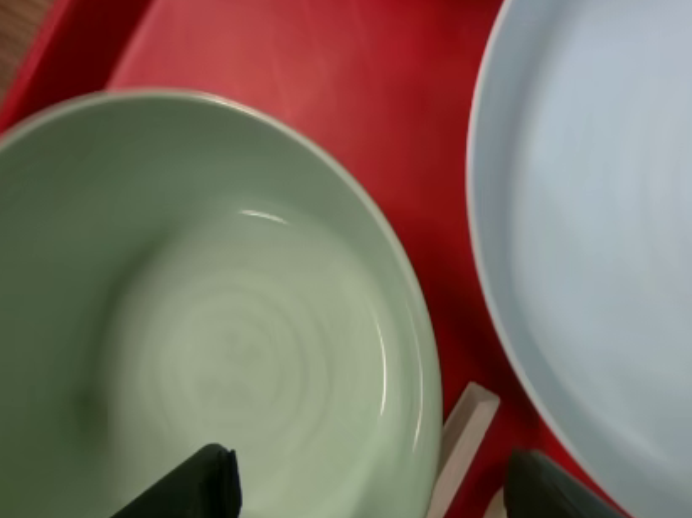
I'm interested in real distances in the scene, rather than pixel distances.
How far are point (9,150) and point (505,313) from each other? A rough figure will do. Answer in a sentence.
Answer: From point (9,150) to point (505,313) it is 11 cm.
What depth would a depth sensor at the camera report for point (167,59)? A rough figure will do. Answer in a sentence.
Answer: Point (167,59) appears at a camera distance of 16 cm.
Calculate the distance from point (403,209) to point (283,7). A rough figure will do. Answer in a sentence.
Answer: distance from point (403,209) to point (283,7) is roughly 7 cm
How far apart are point (61,301) and point (167,59) in real space, point to point? A rough figure will do. Answer in a sentence.
Answer: A straight line from point (61,301) to point (167,59) would be 7 cm long.
How far is point (61,301) from where the picture was taken? A rough figure will do. Answer in a sentence.
Answer: From the viewpoint of this photo, point (61,301) is 15 cm away.
How far does point (283,7) lie from the point of view of this shot? A rough figure will do. Answer in a sentence.
Answer: The distance between the lens and point (283,7) is 16 cm.
What's the camera depth reading for point (505,313)? A rough figure will do. Answer in a sentence.
Answer: Point (505,313) sits 12 cm from the camera.
Could you estimate how far point (327,239) is from the camera? A rough figure will do. Answer in a sentence.
Answer: Seen from the camera, point (327,239) lies at a depth of 14 cm.
